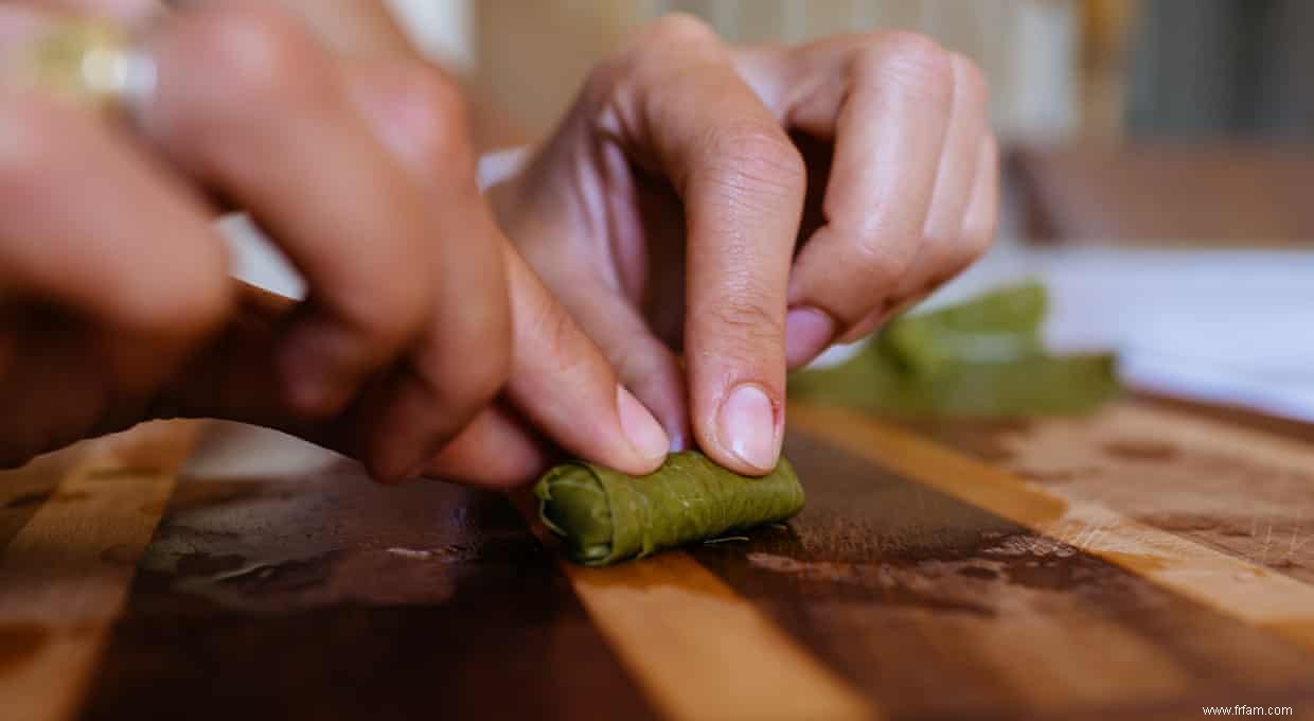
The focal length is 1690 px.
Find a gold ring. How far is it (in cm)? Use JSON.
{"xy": [88, 65], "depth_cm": 21.5}
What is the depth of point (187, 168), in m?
0.221
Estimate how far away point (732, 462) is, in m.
0.301
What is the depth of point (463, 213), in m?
0.243
